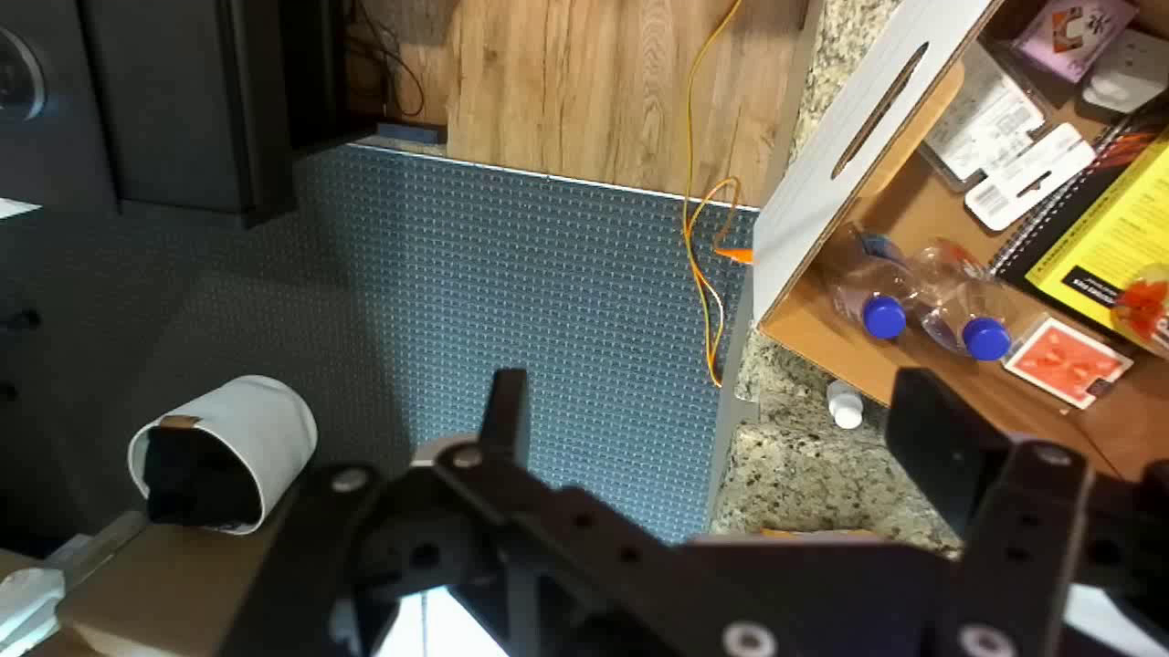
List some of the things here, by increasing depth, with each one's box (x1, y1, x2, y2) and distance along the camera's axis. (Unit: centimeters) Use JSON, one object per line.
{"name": "pink snack packet", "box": [1012, 0, 1138, 82], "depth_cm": 52.5}
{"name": "plastic water bottle", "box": [817, 224, 915, 339], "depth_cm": 56.0}
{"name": "plastic water bottle", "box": [910, 238, 1014, 361], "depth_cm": 58.0}
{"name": "cardboard box", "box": [753, 0, 1169, 478], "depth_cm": 63.0}
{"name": "red playing card box", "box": [1004, 317, 1132, 409], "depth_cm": 67.0}
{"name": "white plastic bottle", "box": [827, 380, 863, 430], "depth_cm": 67.5}
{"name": "black cabinet", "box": [0, 0, 375, 227], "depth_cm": 91.3}
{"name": "cardboard box", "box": [58, 503, 290, 657], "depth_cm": 178.0}

